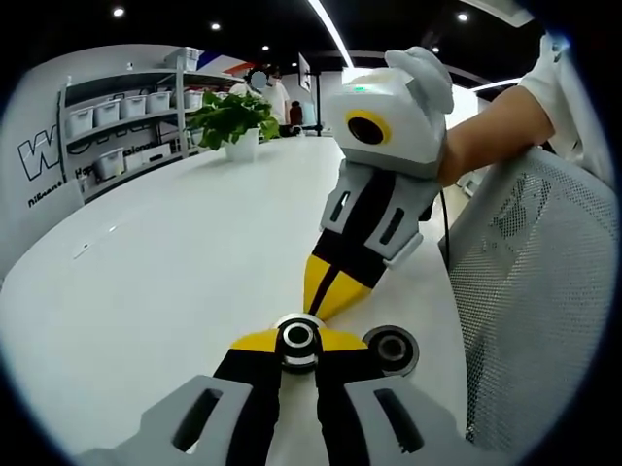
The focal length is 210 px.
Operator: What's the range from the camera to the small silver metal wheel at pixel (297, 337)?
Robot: roughly 12.7cm
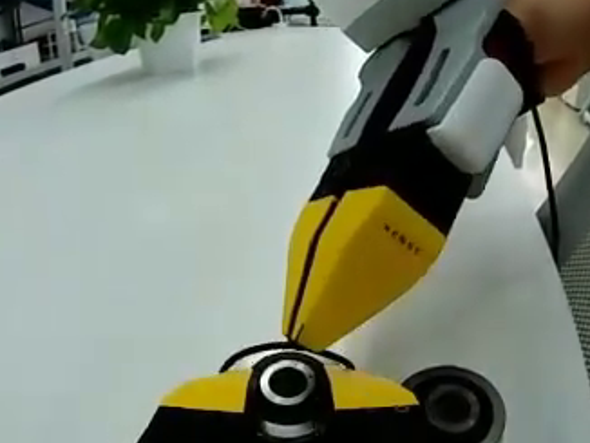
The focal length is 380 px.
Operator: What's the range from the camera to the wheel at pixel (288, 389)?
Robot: roughly 12.9cm
